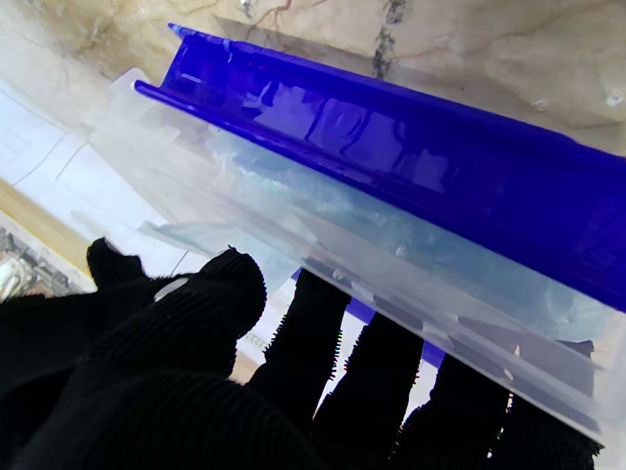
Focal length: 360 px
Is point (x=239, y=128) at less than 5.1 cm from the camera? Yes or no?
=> no
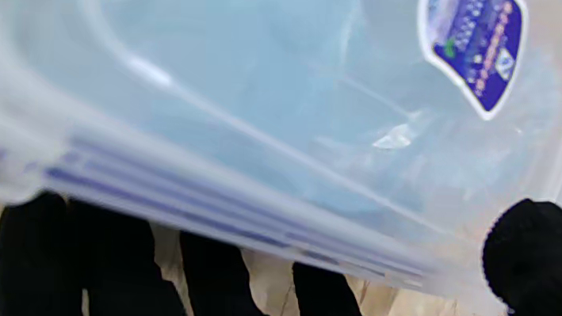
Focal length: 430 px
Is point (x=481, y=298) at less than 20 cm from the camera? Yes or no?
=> no
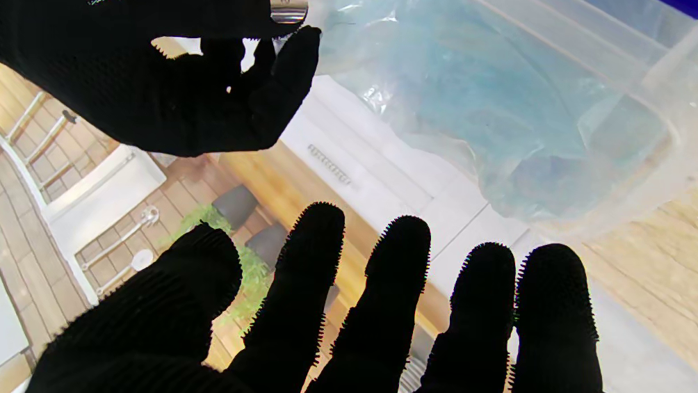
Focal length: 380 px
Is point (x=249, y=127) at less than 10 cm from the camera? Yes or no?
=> no
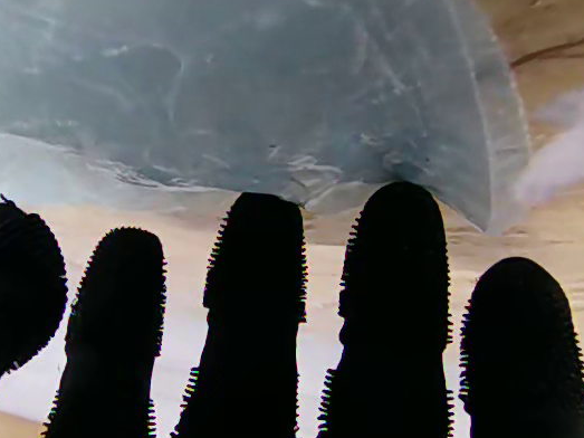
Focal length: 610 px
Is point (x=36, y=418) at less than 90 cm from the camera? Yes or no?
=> yes
